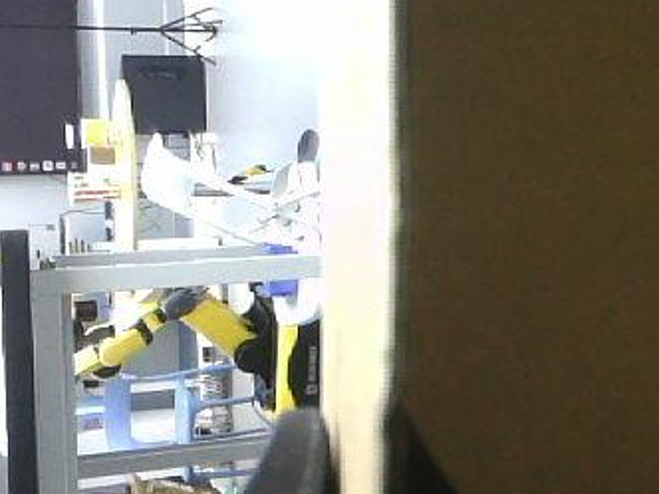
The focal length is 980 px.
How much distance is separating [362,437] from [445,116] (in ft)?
0.107

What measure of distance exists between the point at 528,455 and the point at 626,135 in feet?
0.095

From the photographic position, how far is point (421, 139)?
8.2 centimetres

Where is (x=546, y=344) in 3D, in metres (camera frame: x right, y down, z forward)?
(0.019, 0.008, 0.086)

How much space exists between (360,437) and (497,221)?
0.025 metres

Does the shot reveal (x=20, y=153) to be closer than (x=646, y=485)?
No

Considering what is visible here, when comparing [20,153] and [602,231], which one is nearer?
[602,231]

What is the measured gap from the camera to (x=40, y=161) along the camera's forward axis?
15.411 feet

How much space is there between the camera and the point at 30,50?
4.646 m

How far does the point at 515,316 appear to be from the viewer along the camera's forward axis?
8.5cm

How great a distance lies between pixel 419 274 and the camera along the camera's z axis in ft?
0.276

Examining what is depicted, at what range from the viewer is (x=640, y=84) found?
82 mm

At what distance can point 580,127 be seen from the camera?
3.25 inches

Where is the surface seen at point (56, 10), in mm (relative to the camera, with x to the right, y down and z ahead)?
(-1296, -1125, 4657)

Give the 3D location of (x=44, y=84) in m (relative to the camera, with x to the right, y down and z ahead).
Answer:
(-1.354, -0.777, 4.669)

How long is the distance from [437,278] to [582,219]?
1.3 cm

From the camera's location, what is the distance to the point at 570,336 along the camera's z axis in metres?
0.085

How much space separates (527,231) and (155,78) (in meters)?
4.607

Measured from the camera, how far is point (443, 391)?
0.282 ft

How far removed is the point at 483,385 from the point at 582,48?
0.030 m
